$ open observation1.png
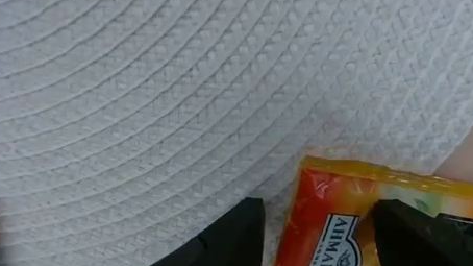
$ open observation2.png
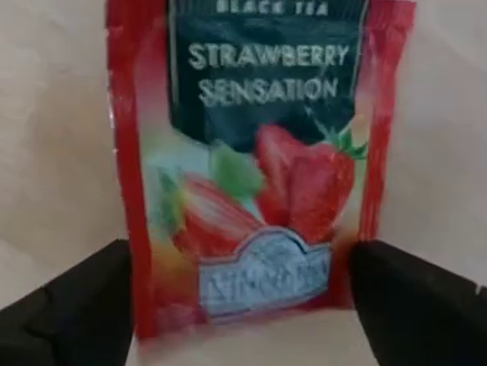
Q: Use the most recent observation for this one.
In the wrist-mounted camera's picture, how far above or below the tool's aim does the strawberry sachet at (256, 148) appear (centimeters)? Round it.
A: Shift 3 cm up to line up.
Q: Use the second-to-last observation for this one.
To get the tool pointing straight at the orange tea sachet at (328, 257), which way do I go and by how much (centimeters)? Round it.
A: You'd go 0 cm right and 1 cm down.
